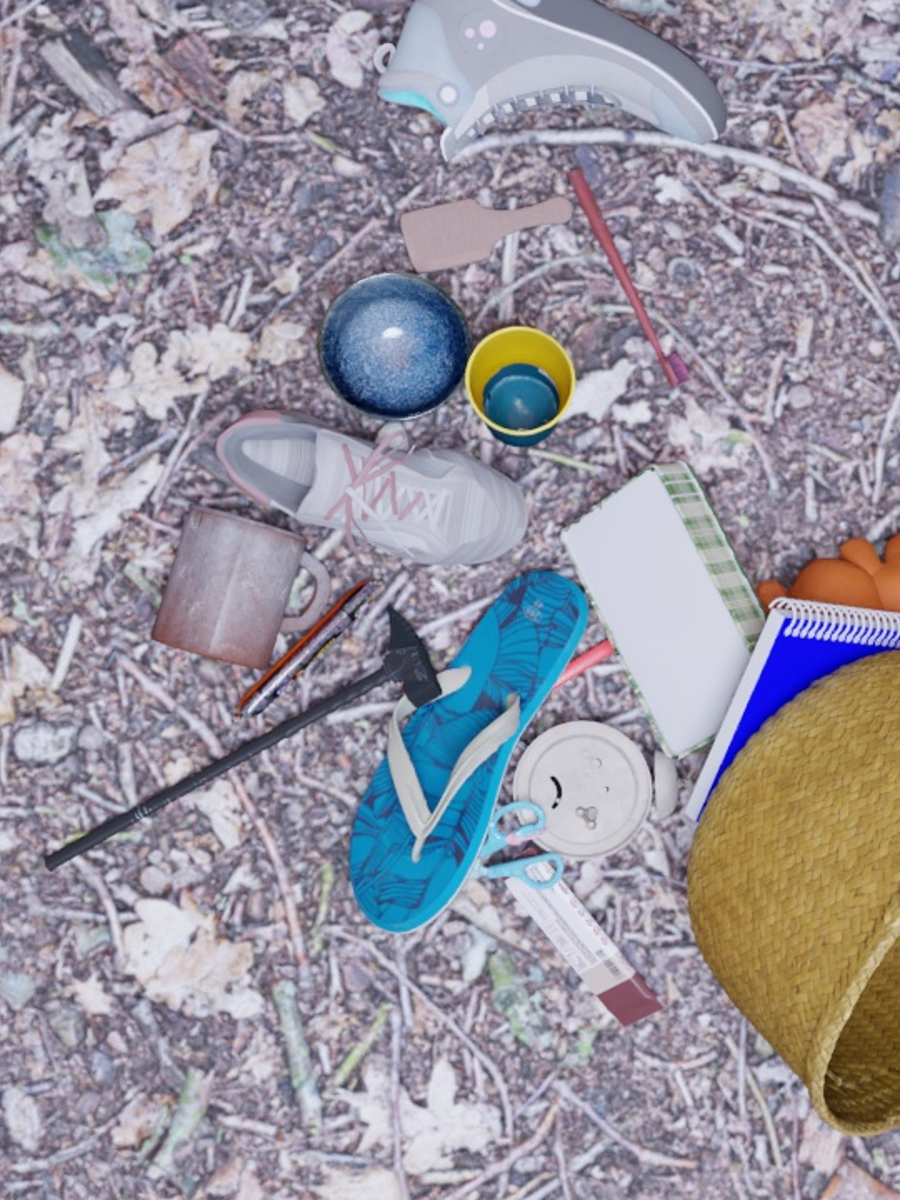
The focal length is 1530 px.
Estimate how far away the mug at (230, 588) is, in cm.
114.2
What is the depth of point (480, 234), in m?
1.200
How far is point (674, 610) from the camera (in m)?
1.122
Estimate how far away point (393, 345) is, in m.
1.139
